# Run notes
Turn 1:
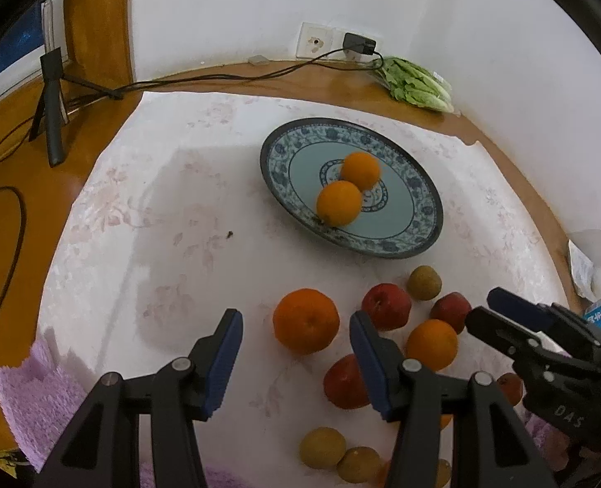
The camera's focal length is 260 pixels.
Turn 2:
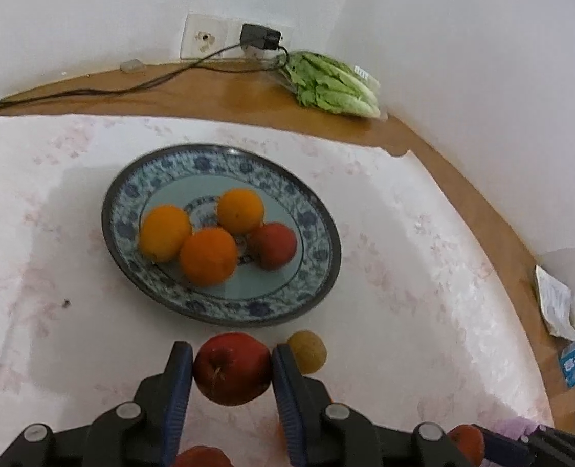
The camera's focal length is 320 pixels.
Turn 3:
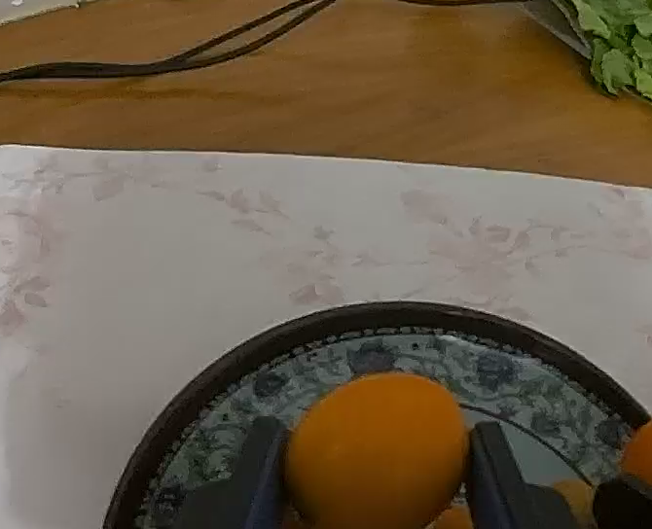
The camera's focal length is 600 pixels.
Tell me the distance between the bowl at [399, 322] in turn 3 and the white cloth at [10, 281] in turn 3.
13.3 cm
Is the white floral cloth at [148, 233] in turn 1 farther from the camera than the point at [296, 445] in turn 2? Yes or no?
Yes
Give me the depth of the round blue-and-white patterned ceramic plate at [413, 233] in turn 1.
20.4 cm
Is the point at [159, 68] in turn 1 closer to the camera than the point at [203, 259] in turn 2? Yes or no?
No
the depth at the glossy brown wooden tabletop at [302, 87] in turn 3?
29.2 cm
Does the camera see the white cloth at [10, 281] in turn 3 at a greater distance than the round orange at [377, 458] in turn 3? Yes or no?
Yes
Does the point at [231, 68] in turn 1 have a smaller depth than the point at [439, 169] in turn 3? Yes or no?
No
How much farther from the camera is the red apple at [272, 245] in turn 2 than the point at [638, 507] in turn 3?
8.3 cm
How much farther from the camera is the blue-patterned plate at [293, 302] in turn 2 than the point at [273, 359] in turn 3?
3.2 cm
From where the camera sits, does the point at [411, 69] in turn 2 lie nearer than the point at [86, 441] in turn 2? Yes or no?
No
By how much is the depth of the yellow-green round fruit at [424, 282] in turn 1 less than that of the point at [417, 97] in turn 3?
13.7 cm
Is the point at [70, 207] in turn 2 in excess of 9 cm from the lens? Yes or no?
Yes
